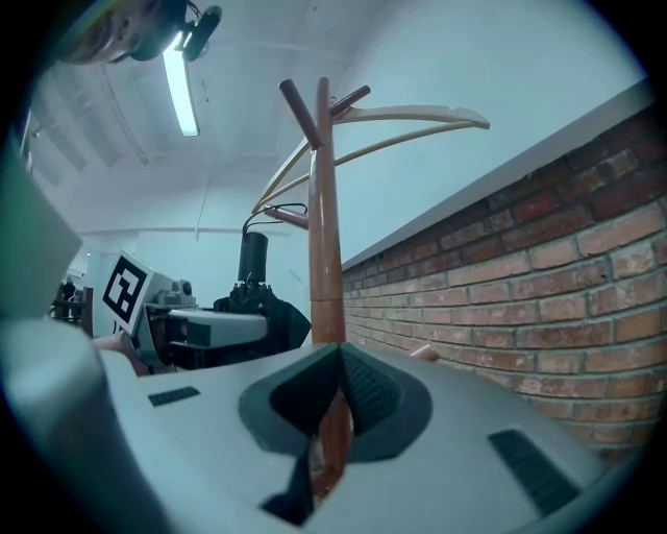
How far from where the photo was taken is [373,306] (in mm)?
820

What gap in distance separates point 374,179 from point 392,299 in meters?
0.520

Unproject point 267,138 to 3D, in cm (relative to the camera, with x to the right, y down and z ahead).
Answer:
(-90.8, -164.0, 160.1)

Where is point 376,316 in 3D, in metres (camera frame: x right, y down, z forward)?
(0.204, 0.269, 0.791)

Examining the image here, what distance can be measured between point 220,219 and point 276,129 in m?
1.352

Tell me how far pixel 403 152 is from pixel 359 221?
34.6 centimetres

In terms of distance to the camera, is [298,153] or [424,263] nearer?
[298,153]

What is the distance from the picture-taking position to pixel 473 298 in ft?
1.154

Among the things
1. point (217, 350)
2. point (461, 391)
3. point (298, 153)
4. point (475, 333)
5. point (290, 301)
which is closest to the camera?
point (461, 391)

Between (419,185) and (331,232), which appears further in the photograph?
(419,185)

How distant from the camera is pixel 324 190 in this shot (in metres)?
0.164

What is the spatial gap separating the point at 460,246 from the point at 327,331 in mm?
469

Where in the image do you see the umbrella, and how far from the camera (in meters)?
(261,304), 0.144 meters

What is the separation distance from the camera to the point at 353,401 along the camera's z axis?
0.077 m

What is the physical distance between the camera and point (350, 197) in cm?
78.7

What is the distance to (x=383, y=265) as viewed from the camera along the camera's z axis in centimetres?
75.4

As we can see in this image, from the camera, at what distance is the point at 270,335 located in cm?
14.3

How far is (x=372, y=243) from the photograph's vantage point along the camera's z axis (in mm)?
600

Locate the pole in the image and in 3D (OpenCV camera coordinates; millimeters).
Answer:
(325,229), at (-12, -35, 154)
